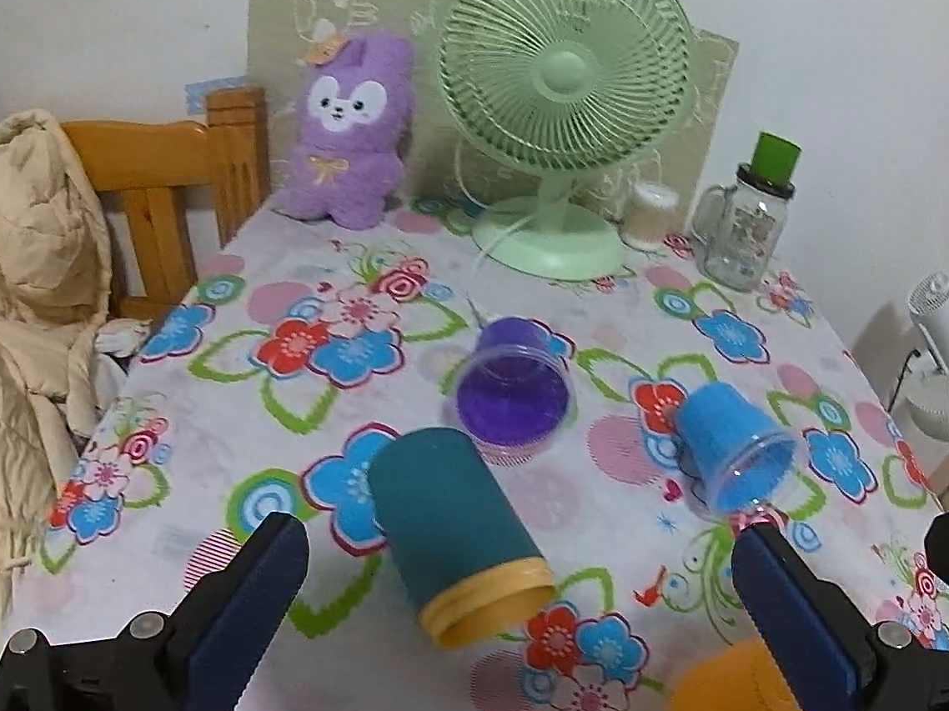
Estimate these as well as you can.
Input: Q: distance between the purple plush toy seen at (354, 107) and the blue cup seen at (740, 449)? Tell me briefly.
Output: Looks like 48.3 cm.
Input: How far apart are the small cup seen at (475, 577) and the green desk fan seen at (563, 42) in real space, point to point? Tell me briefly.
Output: About 36.5 cm, straight-line.
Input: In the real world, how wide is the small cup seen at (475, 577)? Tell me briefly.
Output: About 6.2 cm.
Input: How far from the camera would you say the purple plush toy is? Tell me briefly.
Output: About 47.1 cm from the camera.
